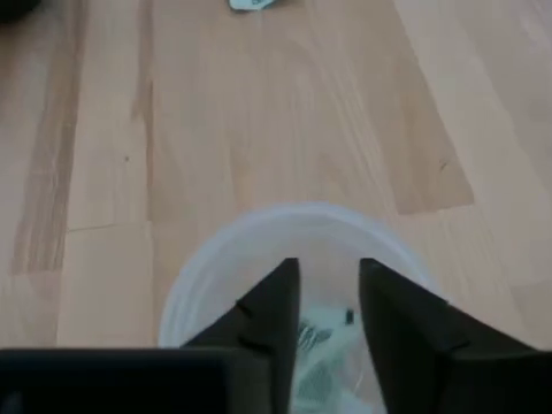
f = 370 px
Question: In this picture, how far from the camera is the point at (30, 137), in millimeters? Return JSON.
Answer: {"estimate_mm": 235}

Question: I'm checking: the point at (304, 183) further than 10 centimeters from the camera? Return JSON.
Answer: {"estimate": true}

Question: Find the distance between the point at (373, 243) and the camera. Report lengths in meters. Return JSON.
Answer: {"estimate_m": 0.148}

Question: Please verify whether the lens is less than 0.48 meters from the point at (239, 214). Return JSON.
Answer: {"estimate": true}

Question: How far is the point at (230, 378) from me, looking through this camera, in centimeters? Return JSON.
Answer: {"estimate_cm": 3.6}

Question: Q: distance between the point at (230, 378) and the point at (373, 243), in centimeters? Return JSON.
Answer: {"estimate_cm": 12.1}

